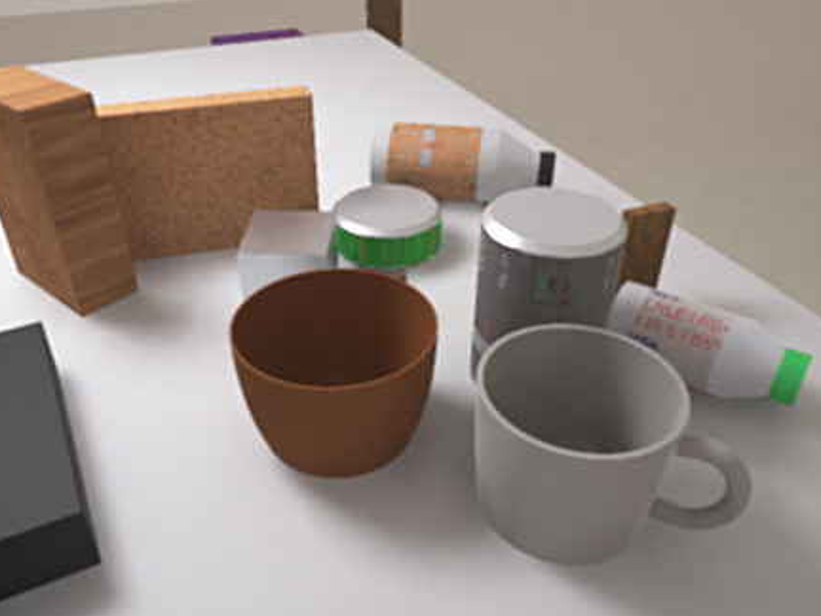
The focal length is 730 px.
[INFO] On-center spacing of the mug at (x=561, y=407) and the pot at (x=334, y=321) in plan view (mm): 125
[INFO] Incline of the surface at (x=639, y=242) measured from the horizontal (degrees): 90
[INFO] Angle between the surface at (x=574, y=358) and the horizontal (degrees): 87
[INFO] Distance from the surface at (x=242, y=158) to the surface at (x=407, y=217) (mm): 130
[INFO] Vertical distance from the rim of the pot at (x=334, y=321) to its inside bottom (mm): 67
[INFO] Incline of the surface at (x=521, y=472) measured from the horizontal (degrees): 87
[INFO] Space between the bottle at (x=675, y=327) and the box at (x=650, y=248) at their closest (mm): 24
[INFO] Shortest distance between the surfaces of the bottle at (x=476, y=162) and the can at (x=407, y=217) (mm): 26
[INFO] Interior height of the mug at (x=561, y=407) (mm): 69
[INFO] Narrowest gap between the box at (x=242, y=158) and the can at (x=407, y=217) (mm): 14
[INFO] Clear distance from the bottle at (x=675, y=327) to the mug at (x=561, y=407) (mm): 65
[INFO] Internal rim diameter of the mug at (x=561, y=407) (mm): 86
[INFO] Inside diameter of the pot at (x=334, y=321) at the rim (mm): 104
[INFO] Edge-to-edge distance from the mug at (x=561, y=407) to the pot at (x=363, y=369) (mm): 26
